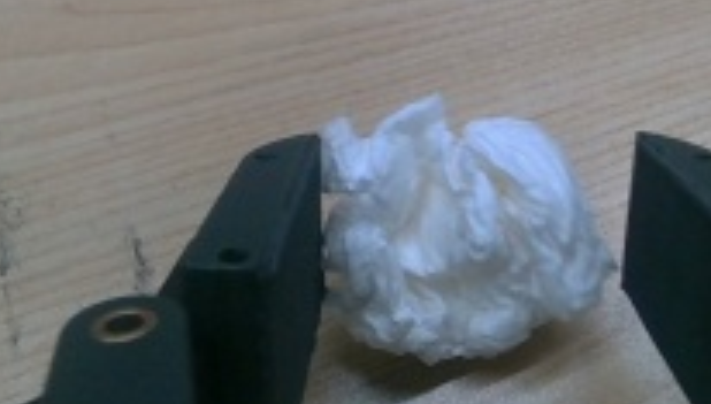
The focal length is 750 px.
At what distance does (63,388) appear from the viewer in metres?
0.062

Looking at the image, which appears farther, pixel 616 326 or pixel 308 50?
pixel 308 50

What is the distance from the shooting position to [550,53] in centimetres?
14.4

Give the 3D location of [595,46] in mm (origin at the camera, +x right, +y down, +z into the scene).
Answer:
(48, -31, 145)

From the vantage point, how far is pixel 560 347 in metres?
0.117

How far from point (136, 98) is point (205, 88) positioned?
0.51 inches

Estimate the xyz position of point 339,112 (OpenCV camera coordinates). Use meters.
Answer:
(-0.003, -0.017, 0.139)

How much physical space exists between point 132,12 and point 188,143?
3.5cm

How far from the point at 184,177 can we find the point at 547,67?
0.234 ft

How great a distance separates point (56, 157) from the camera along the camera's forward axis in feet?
0.449

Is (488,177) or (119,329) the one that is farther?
(488,177)

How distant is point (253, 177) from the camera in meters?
0.089

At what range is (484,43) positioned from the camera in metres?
0.146

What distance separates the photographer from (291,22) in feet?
0.492

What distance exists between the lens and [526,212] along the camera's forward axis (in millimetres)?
91

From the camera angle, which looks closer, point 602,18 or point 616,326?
point 616,326

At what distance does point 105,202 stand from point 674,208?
93 mm

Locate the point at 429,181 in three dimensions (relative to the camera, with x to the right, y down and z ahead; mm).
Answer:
(10, -3, 96)

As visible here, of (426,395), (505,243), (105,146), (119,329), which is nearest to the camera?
(119,329)

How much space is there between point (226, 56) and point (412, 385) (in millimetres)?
72

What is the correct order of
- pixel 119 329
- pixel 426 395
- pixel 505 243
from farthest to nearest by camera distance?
pixel 426 395 > pixel 505 243 > pixel 119 329

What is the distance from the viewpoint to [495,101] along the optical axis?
139mm

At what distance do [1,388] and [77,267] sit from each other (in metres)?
0.021
